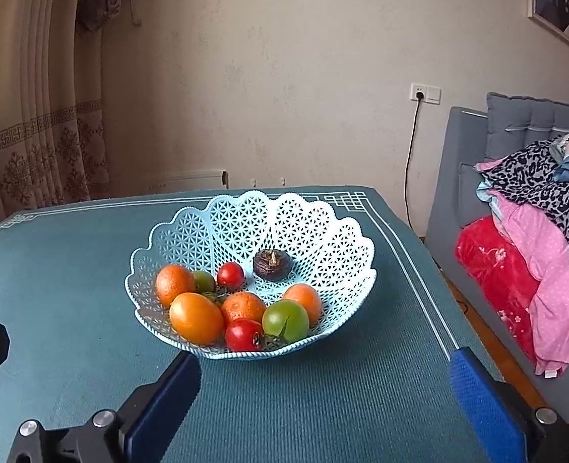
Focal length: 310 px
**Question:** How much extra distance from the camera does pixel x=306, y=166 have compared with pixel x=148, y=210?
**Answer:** About 102 cm.

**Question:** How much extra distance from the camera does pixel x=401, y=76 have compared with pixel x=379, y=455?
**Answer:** About 116 cm.

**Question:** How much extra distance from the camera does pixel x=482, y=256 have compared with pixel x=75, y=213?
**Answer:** About 73 cm.

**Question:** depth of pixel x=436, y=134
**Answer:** Depth: 147 cm.

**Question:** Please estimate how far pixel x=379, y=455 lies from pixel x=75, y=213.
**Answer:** About 58 cm.

